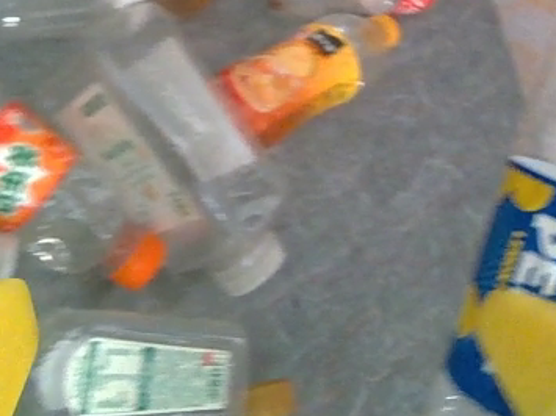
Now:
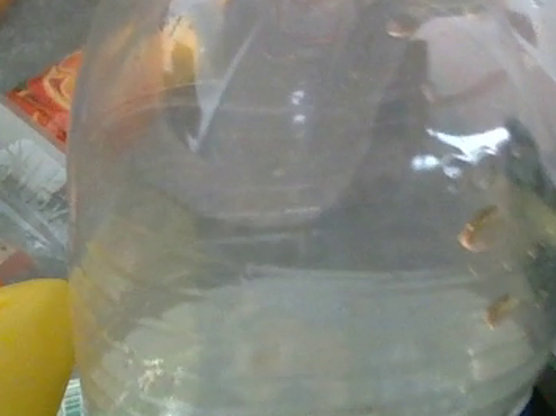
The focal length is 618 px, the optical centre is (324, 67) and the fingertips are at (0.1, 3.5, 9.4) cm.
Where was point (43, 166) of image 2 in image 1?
[235, 148]
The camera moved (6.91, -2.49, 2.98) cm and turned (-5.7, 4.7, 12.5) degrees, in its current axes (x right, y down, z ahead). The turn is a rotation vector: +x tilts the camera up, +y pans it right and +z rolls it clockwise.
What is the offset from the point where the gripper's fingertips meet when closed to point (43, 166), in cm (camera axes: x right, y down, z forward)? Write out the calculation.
Same point in image 1: (235, 148)
Lens distortion: small
With the camera's turn undone = (235, 148) rotated by (5.7, -4.7, -12.5) degrees = (197, 110)
Disparity in x = 197 - 43 = 154 px
Pixels from centre = 197 - 324 = -127 px
Depth = (focal length * move right - pixels from centre * move ahead) / disparity = (618 * 6.91 - (-127) * 2.98) / 154 = (4270.38 - (-378.46)) / 154 = 4648.84 / 154 = 30.2 cm
Right of the camera ≈ -13.9 cm
Down from the camera ≈ 4.9 cm
From the fingertips = (right, down, depth) - fingertips = (-13.9, 4.9, 30.2) - (0.1, 3.5, 9.4) = (-14.0, 1.4, 20.8) cm
Is that point where the fingertips would close? no
